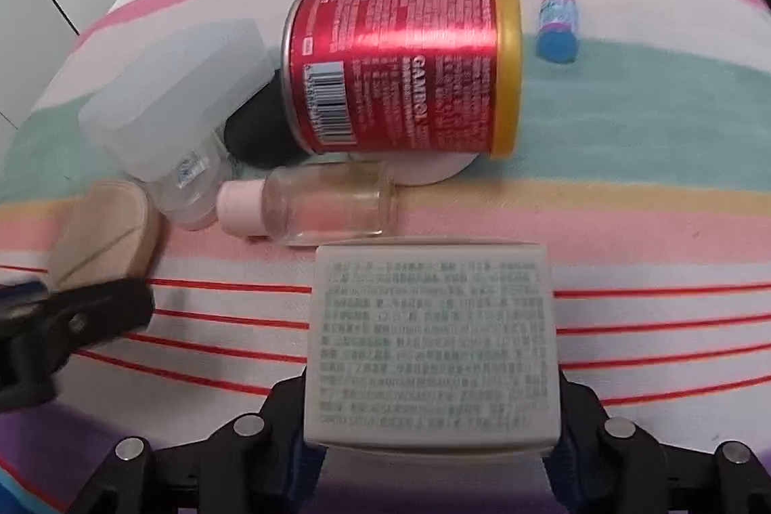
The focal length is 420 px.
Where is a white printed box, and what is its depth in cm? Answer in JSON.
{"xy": [433, 341], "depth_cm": 8.0}
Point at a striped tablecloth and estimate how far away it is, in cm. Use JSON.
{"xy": [697, 233], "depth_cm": 13.8}
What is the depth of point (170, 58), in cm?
14.2
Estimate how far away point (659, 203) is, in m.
0.143
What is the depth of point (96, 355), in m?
0.132
